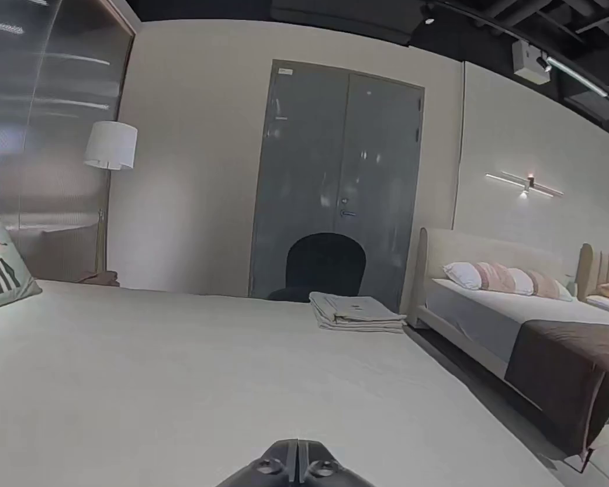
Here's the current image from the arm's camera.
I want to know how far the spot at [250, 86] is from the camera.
110.7 inches
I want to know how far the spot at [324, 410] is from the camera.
21.7 inches
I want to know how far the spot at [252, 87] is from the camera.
110.8 inches
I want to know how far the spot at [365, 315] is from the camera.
44.0 inches
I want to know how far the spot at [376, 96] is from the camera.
115.1 inches
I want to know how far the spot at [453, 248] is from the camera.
112.3 inches
